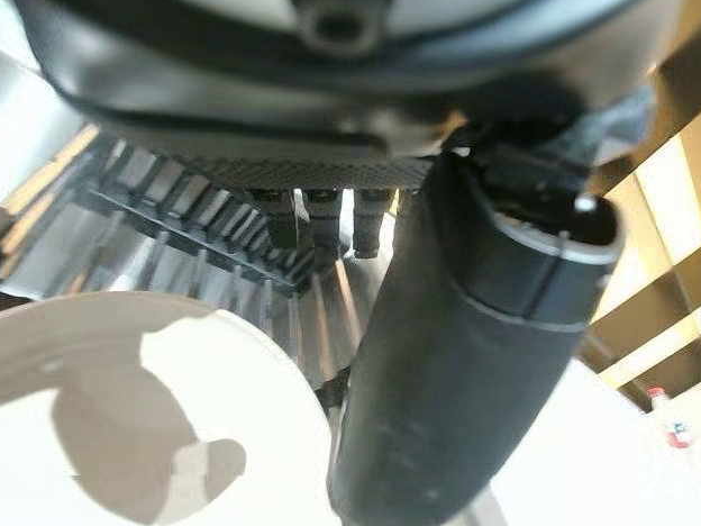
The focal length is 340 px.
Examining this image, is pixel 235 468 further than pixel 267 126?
Yes

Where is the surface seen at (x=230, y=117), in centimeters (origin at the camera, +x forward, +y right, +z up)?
(5.5, -1.8, 2.2)

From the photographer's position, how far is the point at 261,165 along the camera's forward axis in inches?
3.05

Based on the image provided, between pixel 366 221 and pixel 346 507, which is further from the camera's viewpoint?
pixel 366 221

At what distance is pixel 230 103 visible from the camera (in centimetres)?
5.2

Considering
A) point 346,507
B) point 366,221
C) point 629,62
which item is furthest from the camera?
point 366,221

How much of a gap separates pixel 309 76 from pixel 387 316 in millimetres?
43

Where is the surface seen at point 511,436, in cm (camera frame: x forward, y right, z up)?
(6.2, 3.1, -3.3)

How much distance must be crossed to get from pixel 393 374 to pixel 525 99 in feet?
0.166

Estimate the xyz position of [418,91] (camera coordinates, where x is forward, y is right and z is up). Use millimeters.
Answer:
(48, 9, 24)

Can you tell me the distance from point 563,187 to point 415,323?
32 millimetres

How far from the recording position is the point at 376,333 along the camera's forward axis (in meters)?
0.072

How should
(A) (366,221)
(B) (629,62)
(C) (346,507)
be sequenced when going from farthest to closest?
(A) (366,221) > (C) (346,507) > (B) (629,62)

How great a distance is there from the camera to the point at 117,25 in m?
0.043

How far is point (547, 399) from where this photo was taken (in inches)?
2.41

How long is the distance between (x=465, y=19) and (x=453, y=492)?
0.081 meters

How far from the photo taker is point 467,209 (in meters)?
0.052

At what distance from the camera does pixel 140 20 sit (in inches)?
1.67

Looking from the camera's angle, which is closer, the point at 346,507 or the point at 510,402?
the point at 510,402

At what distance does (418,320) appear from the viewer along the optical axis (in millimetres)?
60

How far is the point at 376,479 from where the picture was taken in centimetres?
7.2

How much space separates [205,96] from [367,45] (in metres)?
0.024
